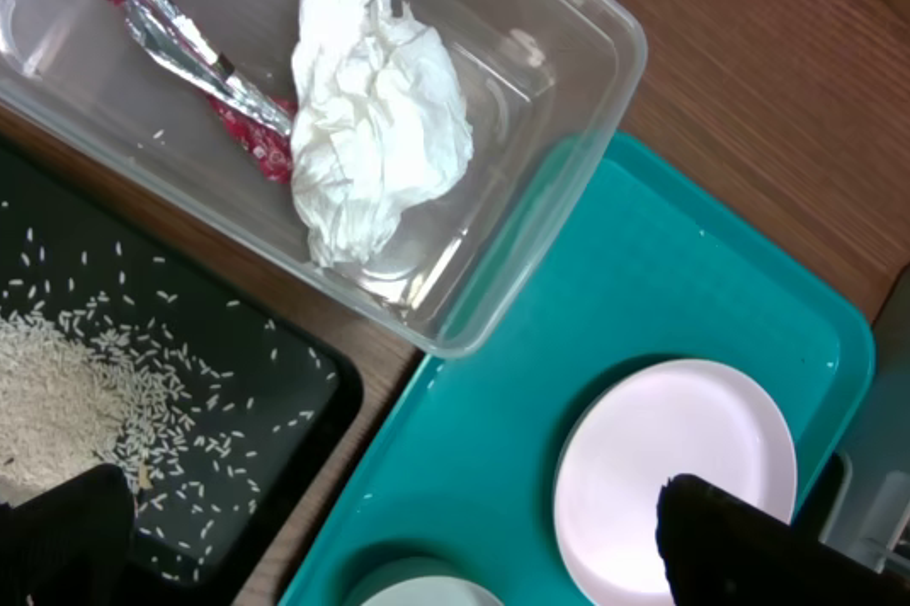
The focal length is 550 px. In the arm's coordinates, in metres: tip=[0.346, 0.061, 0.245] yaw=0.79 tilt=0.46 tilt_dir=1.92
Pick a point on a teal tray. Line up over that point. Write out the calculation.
Teal tray: pixel (659, 285)
Going straight down, the gripper lands at: (313, 337)
Error right in the picture ≈ 0.239 m
Error up in the picture ≈ 0.033 m
Picture right, in the arm's axes = (cos(yaw), sin(yaw)) = (cos(0.79), sin(0.79)) = (0.704, 0.710)
Picture up, in the arm's axes = (-sin(yaw), cos(yaw)) = (-0.710, 0.704)
Move = error right × picture right + error up × picture up = 0.239 × (0.704, 0.710) + 0.033 × (-0.710, 0.704) = (0.145, 0.193) m
Goal = tip + move = (0.346, 0.061) + (0.145, 0.193) = (0.491, 0.254) m
Distance to move = √(0.145² + 0.193²) = 0.241 m
Already lined up (within 0.02 m)? 0.241 ≥ 0.02, so no
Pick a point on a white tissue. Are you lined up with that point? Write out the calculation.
White tissue: pixel (383, 130)
Going straight down, the gripper lands at: (313, 337)
Error right in the picture ≈ 0.034 m
Error up in the picture ≈ 0.115 m
Picture right, in the arm's axes = (cos(yaw), sin(yaw)) = (cos(0.79), sin(0.79)) = (0.704, 0.710)
Picture up, in the arm's axes = (-sin(yaw), cos(yaw)) = (-0.710, 0.704)
Move = error right × picture right + error up × picture up = 0.034 × (0.704, 0.710) + 0.115 × (-0.710, 0.704) = (-0.058, 0.105) m
Goal = tip + move = (0.346, 0.061) + (-0.058, 0.105) = (0.288, 0.166) m
Distance to move = √((-0.058)² + 0.105²) = 0.120 m
Lined up (within 0.02 m)? 0.120 ≥ 0.02, so no
